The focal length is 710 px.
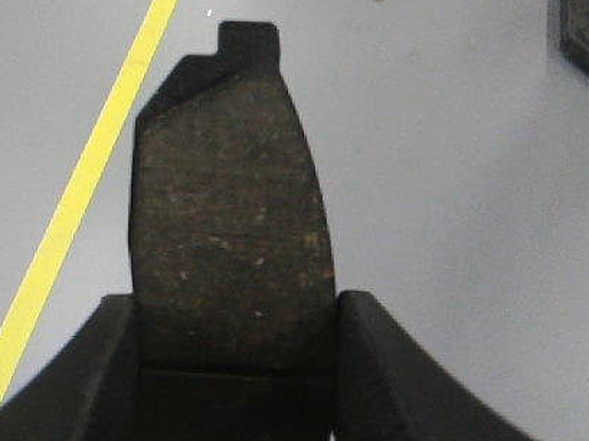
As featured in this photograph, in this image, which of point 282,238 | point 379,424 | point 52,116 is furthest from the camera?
point 52,116

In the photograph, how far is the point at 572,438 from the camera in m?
1.029

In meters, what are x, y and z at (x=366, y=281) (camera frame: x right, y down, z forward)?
(0.112, 0.096, 1.142)

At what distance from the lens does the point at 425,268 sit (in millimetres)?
1152

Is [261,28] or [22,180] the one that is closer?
[261,28]

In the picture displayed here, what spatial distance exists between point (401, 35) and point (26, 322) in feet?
2.892

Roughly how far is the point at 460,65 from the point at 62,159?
0.768m

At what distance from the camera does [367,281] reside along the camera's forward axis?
1.141 metres

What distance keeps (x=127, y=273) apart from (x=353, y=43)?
2.099 ft

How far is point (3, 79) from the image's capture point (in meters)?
1.370

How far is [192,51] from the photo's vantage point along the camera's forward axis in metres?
1.347

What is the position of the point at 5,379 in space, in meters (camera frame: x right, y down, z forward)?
(-0.434, 0.239, 1.059)

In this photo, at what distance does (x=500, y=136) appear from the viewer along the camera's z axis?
4.205 ft

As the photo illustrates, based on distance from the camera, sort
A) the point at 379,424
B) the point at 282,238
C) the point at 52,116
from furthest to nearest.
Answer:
the point at 52,116 → the point at 282,238 → the point at 379,424

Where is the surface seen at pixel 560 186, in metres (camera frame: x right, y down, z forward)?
(0.441, -0.059, 1.226)

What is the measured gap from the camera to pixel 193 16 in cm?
145.2

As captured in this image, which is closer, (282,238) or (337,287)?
(282,238)

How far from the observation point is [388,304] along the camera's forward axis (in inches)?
44.13

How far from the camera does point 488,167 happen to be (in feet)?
4.090

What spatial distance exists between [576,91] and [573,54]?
2.86 inches

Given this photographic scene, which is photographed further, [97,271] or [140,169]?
[97,271]

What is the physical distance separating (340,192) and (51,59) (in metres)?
0.660

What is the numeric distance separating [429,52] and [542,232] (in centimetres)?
42.2
